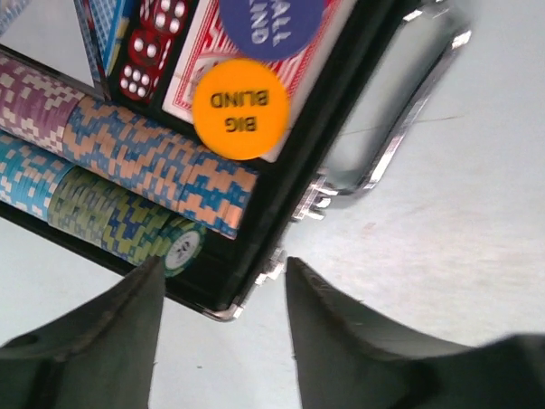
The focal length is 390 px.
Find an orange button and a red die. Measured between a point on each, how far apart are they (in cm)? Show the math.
Orange button: at (240, 106), depth ~ 19.1 cm
Red die: at (139, 77), depth ~ 19.7 cm
Difference in the image plane ~ 5.4 cm
Depth difference = 19.7 - 19.1 = 0.6 cm
Total distance = sqrt(difference in the image plane**2 + depth difference**2) = sqrt(5.4**2 + 0.6**2) = 5.4 cm
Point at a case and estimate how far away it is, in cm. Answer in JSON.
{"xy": [238, 262], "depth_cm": 21.9}
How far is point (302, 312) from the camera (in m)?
0.11
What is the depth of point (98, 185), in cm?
21.9
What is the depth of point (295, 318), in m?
0.12
